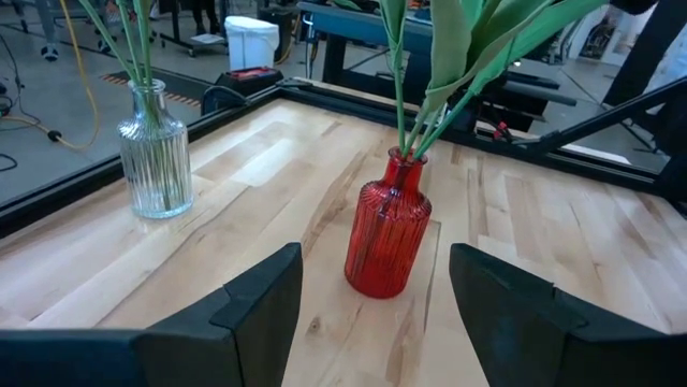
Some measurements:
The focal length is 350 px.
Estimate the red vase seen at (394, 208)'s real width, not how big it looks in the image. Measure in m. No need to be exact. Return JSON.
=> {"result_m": 0.05}
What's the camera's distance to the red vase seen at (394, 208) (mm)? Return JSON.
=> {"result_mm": 261}
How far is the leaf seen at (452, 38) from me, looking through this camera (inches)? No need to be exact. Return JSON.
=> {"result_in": 6}
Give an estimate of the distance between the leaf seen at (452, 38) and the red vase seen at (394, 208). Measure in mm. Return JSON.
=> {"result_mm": 129}
